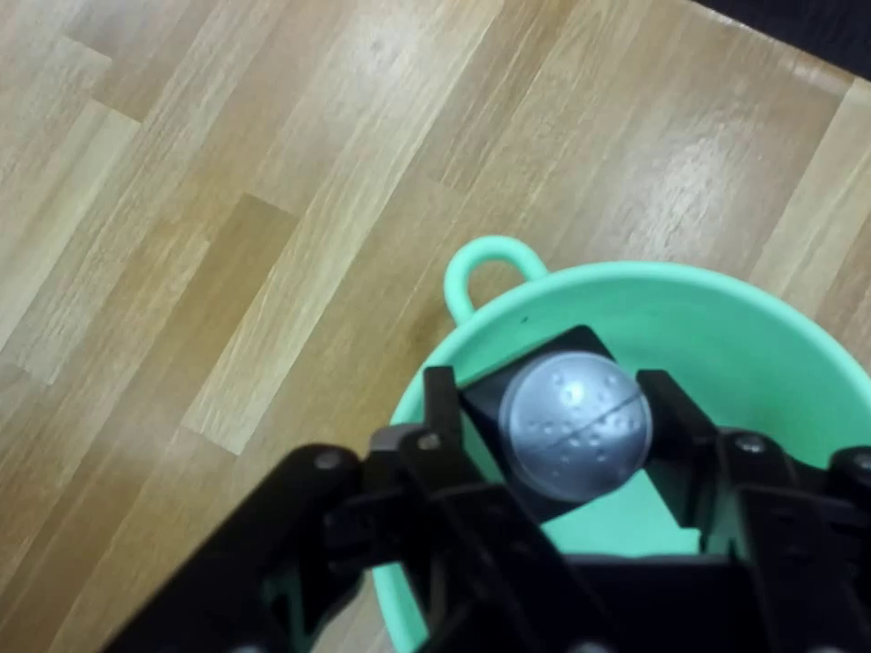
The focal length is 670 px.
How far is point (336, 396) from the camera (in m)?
0.257
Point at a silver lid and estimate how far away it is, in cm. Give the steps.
Position in the image: (572, 414)
Endpoints: (561, 353), (591, 499)
Apparent size = sqrt((591 - 561)^2 + (499 - 353)^2) = 149 px
True size: about 3.2 cm
Depth = focal length * true size / apparent size = 670 * 3.2 / 149 = 14.4 cm
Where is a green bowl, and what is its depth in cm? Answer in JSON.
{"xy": [681, 320], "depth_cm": 21.6}
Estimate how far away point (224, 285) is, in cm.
26.6
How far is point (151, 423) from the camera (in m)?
0.260
